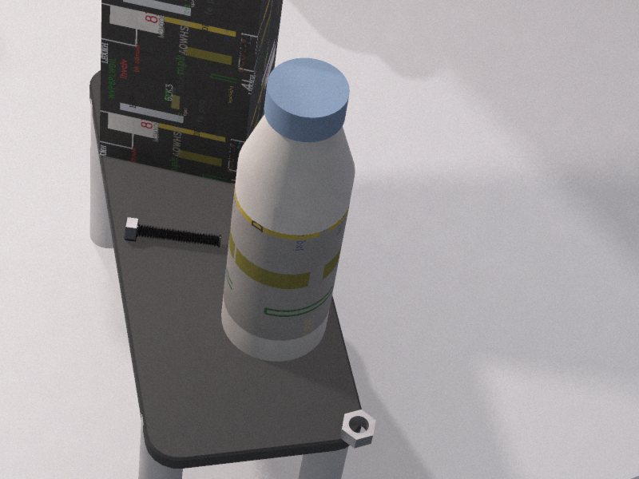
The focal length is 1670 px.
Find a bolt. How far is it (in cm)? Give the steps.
Pixel: (160, 233)
Edges: (125, 228), (220, 242)
Size in the image = √((220 - 125)² + (242 - 228)²) = 96 px
True size ≈ 4.1 cm
Distance = focal length × true size / size in the image = 1670 × 4.1 / 96 = 71.3 cm
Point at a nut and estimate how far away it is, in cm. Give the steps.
Pixel: (359, 421)
Edges: (354, 448), (361, 409)
Size in the image = √((361 - 354)² + (448 - 409)²) = 40 px
True size ≈ 1.6 cm
Distance = focal length × true size / size in the image = 1670 × 1.6 / 40 = 66.8 cm
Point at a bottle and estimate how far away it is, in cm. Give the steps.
Pixel: (289, 214)
Edges: (233, 201), (346, 217)
Size in the image = √((346 - 233)² + (217 - 201)²) = 114 px
True size ≈ 4.4 cm
Distance = focal length × true size / size in the image = 1670 × 4.4 / 114 = 64.5 cm
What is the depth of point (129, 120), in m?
0.737
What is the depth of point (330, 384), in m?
0.693
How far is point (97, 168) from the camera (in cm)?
80.8
